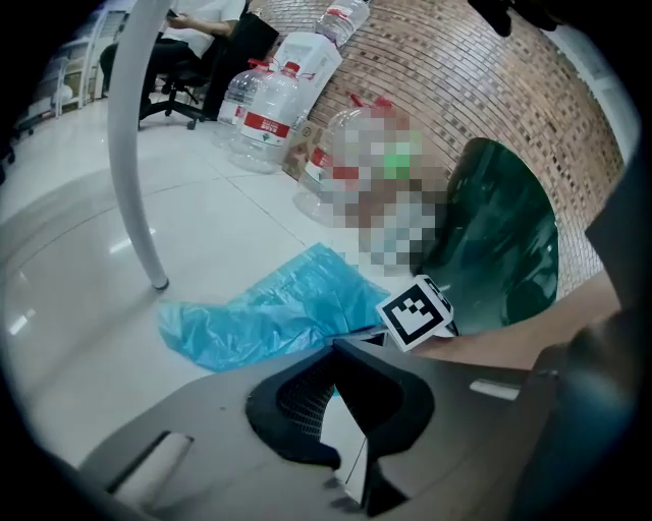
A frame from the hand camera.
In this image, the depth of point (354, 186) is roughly 20 in.
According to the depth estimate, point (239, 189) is 19 in from the camera.
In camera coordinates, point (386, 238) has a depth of 23 in.
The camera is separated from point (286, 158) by 29 in.
